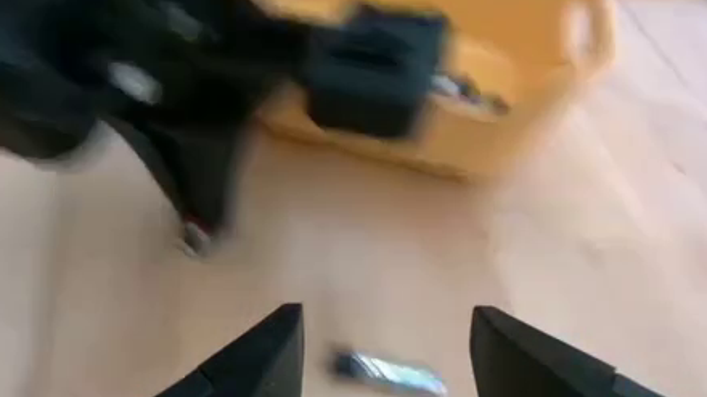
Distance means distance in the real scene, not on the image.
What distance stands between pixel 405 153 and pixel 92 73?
0.538 ft

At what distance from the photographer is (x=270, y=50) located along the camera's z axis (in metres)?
0.14

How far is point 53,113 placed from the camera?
0.10 meters

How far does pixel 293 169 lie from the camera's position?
0.837 ft

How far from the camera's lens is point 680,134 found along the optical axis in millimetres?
315

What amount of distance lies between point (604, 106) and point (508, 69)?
0.06 m

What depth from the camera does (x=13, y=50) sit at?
0.10m

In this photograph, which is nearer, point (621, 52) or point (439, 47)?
point (439, 47)

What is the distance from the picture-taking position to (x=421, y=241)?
0.24 metres

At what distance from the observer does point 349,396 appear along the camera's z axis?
18.8 cm

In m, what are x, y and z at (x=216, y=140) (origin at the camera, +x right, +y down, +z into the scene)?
(-0.047, -0.019, 0.178)

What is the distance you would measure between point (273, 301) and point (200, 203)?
4.9 centimetres

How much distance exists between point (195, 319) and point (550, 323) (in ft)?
0.48

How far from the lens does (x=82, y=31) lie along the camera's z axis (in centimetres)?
11.0

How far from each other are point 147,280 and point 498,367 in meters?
0.16

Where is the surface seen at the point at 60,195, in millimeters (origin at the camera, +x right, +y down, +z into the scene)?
(-130, -1, 227)

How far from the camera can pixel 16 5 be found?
0.324ft

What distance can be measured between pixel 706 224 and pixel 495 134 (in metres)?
0.13

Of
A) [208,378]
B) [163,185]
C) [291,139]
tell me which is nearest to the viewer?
[208,378]

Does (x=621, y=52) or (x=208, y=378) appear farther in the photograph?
(x=621, y=52)

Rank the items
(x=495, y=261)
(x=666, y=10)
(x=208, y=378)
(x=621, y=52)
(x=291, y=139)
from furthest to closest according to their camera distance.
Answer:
1. (x=666, y=10)
2. (x=621, y=52)
3. (x=291, y=139)
4. (x=495, y=261)
5. (x=208, y=378)

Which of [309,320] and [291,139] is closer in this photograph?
[309,320]

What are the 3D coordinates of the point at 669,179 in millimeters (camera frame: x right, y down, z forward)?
(174, -10, 289)
